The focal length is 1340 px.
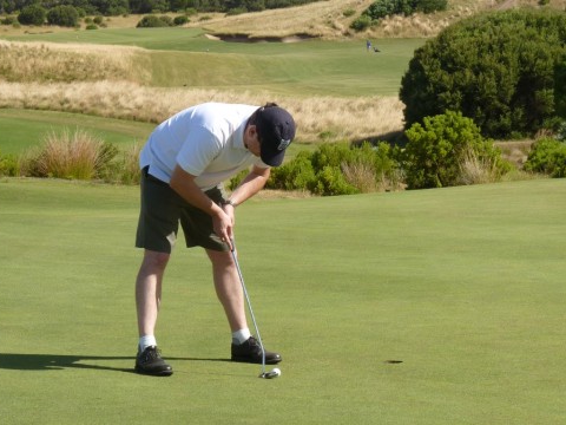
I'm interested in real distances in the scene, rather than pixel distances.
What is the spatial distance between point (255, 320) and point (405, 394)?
1846 millimetres

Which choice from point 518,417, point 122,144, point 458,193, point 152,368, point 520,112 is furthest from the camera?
point 520,112

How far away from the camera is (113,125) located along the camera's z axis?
46530 mm

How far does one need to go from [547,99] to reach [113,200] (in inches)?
1023

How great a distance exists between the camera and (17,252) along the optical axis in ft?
41.4

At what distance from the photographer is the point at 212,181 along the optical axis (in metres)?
7.31

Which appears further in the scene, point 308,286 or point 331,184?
point 331,184

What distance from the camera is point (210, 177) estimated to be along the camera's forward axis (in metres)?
7.28

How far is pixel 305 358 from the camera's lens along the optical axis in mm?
7581

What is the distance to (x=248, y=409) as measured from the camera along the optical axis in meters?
6.09

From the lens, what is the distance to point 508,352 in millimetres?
7517

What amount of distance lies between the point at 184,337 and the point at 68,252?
14.5ft

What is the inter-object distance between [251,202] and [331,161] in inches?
187

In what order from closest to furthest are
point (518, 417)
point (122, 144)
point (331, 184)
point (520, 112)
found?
point (518, 417) → point (331, 184) → point (122, 144) → point (520, 112)

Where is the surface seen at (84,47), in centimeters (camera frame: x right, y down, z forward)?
(-1107, -916, 7499)

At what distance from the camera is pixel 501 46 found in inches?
1781

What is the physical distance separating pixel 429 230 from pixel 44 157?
12.9m

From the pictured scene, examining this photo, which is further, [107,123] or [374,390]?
[107,123]

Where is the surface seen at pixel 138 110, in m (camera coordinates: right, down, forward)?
(-5.51, -3.89, 51.31)

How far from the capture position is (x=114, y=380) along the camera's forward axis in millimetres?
6889

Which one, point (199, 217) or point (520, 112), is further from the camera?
point (520, 112)

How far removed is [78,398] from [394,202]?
1041 cm

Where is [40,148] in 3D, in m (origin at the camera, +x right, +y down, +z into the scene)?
(-4.71, -1.25, 26.20)
